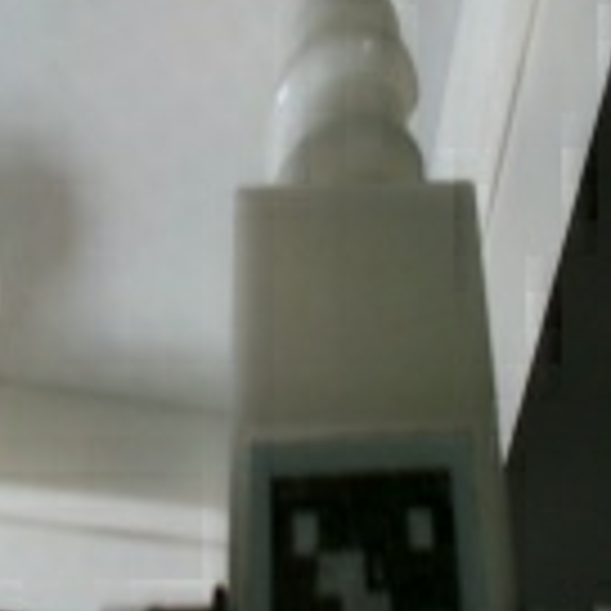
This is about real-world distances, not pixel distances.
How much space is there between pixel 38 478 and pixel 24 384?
0.023 meters

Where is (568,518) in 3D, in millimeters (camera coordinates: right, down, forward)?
(95, 43, 256)

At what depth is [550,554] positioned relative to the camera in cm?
26.1

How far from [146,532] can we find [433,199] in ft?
0.462

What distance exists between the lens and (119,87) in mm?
188

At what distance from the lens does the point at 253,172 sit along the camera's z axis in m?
0.200

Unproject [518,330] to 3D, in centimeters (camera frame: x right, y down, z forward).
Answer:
(5.8, 0.4, 19.2)

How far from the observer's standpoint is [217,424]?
8.85 inches

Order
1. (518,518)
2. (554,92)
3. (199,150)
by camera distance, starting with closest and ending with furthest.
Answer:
(554,92) < (199,150) < (518,518)

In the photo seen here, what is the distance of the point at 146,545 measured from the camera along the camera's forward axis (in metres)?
0.206

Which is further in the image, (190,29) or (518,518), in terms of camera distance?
(518,518)

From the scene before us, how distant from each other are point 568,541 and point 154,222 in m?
0.163

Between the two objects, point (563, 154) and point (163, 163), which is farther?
point (163, 163)

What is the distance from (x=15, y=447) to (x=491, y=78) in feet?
0.465

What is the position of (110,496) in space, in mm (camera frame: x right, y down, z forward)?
(-55, 30, 201)

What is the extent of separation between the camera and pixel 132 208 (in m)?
0.200

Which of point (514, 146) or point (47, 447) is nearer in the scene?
point (514, 146)

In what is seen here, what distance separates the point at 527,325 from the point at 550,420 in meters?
0.058

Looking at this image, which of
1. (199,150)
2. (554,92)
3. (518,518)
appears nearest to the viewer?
(554,92)

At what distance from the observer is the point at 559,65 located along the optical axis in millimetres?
168

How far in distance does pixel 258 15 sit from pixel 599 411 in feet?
0.462

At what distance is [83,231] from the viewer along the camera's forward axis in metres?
0.201

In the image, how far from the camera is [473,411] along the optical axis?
0.080 meters
